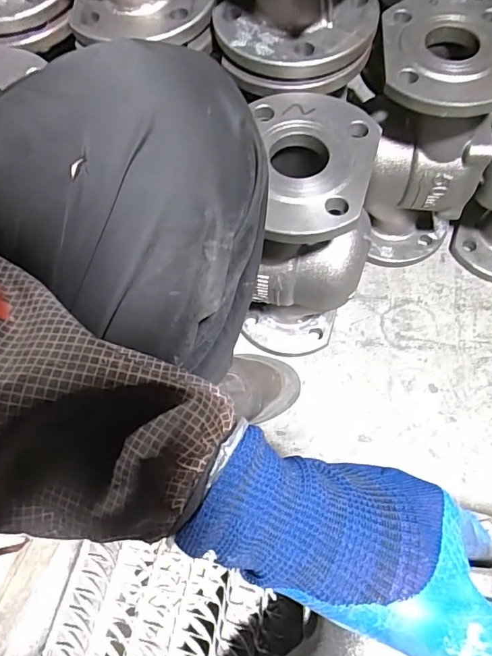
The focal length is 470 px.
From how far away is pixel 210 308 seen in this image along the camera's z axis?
24.0 centimetres

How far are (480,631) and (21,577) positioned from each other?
19.78 inches

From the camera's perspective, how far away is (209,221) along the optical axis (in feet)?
0.706

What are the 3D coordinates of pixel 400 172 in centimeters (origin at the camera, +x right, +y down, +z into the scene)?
(17.6, -17.6, 54.2)

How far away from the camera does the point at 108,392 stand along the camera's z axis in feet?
0.553

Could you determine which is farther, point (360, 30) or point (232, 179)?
point (360, 30)

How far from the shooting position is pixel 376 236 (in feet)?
2.164

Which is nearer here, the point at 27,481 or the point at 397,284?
the point at 27,481

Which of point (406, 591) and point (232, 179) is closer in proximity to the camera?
point (406, 591)

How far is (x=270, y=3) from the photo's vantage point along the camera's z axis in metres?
0.431

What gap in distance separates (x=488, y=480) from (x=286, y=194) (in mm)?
408

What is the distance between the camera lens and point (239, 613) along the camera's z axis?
0.338 meters

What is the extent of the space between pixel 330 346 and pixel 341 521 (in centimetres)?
44.6

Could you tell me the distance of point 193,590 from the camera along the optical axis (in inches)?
13.66

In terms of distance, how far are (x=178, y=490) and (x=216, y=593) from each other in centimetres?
21.6

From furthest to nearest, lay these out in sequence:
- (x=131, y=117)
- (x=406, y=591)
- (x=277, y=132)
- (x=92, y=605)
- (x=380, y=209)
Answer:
(x=380, y=209)
(x=277, y=132)
(x=92, y=605)
(x=131, y=117)
(x=406, y=591)

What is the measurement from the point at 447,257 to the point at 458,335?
0.381 feet

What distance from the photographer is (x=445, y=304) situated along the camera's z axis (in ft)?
2.102

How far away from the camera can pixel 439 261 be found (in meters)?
0.663

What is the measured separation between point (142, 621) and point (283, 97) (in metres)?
0.452

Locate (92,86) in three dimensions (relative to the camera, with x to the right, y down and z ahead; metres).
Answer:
(-0.062, -0.098, 0.197)

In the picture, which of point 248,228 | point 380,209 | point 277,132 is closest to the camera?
point 248,228

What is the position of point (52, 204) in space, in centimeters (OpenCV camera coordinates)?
(-8.2, -5.2, 20.5)
